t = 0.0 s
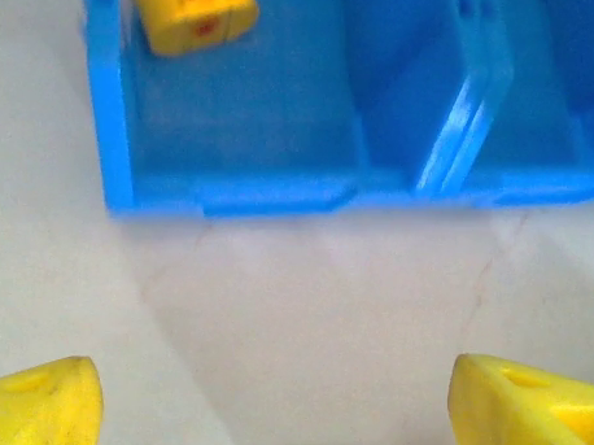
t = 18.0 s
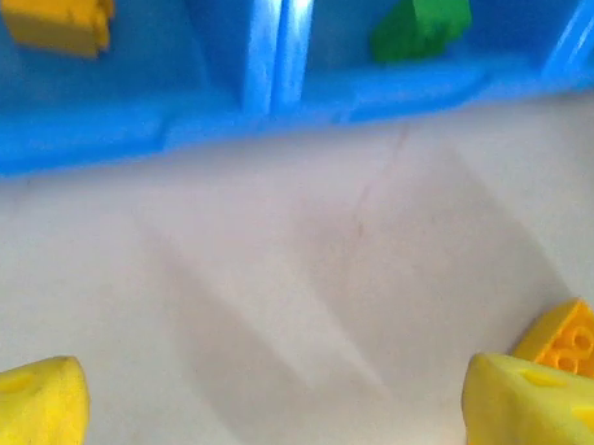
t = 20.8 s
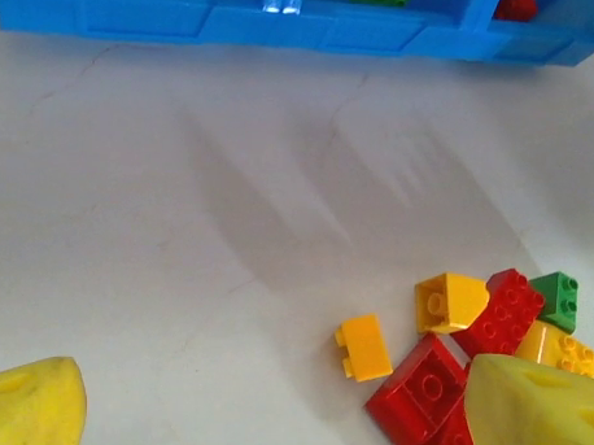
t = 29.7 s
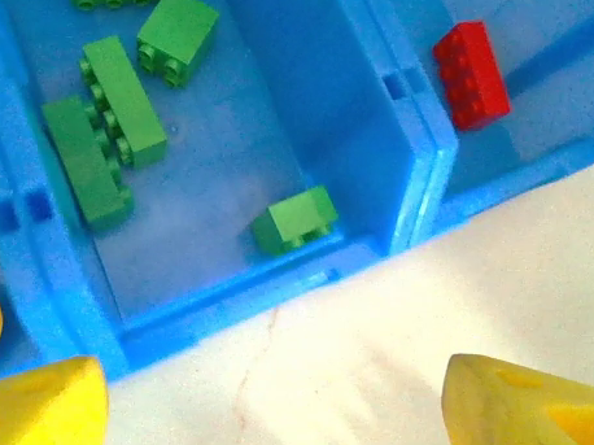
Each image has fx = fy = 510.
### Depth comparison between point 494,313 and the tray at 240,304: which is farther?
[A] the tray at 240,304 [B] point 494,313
B

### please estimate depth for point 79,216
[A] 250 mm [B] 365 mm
A

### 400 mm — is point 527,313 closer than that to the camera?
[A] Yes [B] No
A

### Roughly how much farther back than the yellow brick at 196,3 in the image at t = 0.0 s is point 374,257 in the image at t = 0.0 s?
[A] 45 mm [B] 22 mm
A

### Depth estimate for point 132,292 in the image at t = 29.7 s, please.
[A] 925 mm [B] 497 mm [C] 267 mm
C

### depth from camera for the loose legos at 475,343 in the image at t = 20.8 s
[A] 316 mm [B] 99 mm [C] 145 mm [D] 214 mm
A

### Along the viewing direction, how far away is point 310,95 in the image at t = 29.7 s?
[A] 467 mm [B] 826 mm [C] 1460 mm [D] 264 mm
D

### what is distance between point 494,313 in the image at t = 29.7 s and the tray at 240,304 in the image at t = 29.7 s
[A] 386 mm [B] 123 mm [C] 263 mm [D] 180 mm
D

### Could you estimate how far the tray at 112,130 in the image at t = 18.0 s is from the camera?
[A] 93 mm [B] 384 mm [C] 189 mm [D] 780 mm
C

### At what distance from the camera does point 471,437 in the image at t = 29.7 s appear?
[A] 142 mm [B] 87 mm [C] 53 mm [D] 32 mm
B

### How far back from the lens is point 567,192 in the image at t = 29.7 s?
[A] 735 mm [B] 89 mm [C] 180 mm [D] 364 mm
D

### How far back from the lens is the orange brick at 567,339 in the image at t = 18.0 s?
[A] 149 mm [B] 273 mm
B

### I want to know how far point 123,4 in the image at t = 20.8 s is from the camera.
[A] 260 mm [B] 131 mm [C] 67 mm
A

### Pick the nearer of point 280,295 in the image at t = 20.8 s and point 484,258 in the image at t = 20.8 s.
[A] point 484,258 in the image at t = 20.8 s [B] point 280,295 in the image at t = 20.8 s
B

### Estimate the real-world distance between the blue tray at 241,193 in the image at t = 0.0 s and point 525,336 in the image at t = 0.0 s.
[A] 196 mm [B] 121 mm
A

